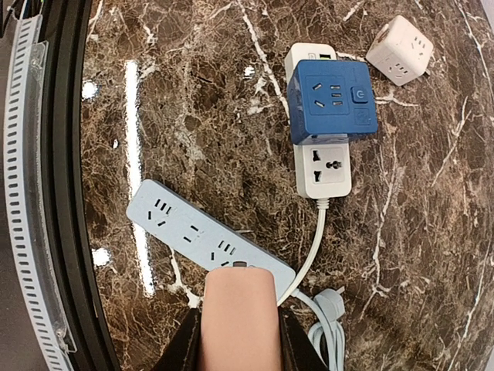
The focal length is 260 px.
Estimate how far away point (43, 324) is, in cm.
25.1
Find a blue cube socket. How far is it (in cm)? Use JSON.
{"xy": [332, 104], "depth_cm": 17.9}
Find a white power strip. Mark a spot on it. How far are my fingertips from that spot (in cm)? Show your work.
Where the fingertips would meet: at (240, 320), depth ≈ 9.4 cm
White power strip: at (167, 216), depth ≈ 23.6 cm
Forward = object depth − fingertip depth = 23.6 − 9.4 = 14.2 cm
Right of the fingertips ≈ -6.7 cm
Down from the fingertips ≈ -2.4 cm
Total distance = √(forward² + right² + down²) = √(14.2² + (-6.7)² + (-2.4)²) = 15.9 cm
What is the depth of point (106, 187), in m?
0.258
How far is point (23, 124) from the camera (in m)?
0.245
